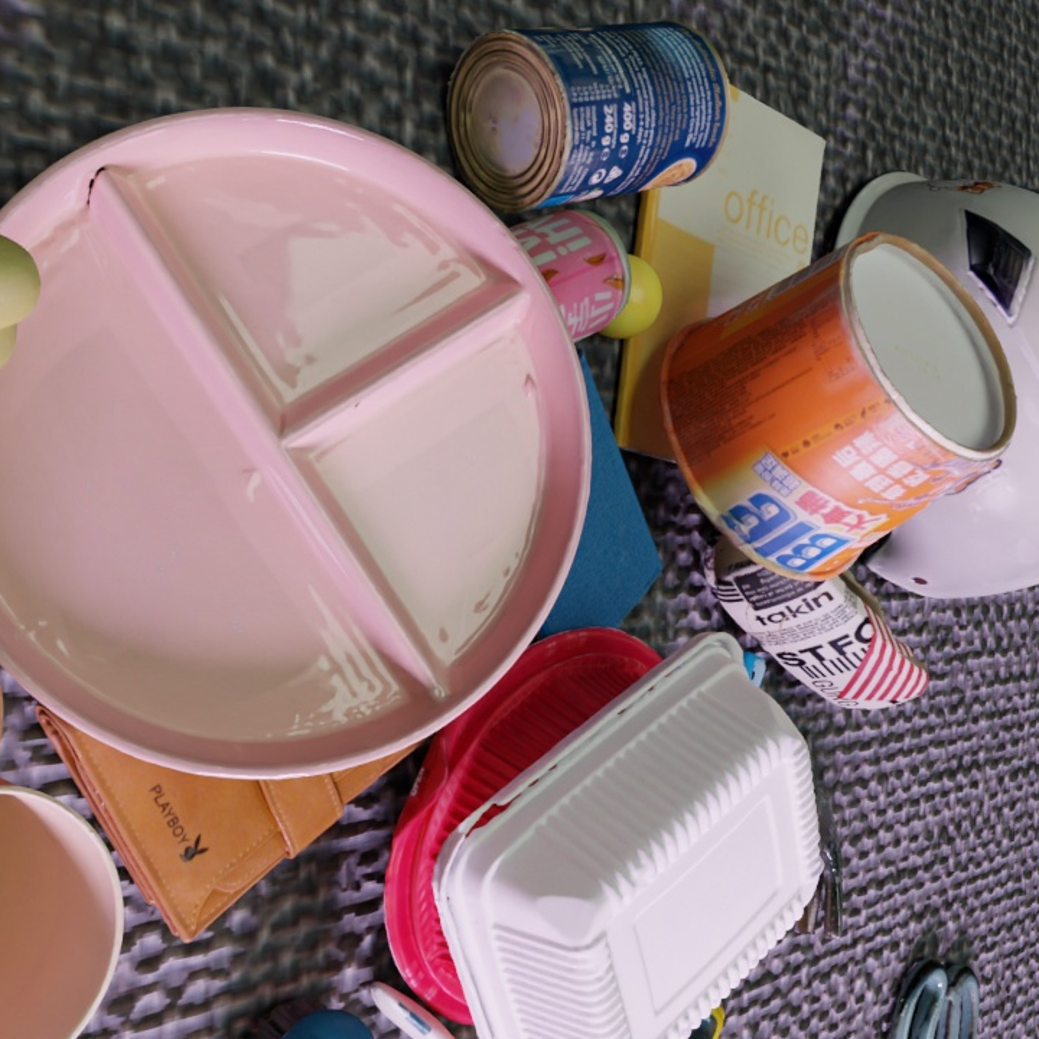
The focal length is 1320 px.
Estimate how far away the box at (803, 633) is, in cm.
74.5
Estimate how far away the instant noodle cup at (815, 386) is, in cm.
64.3
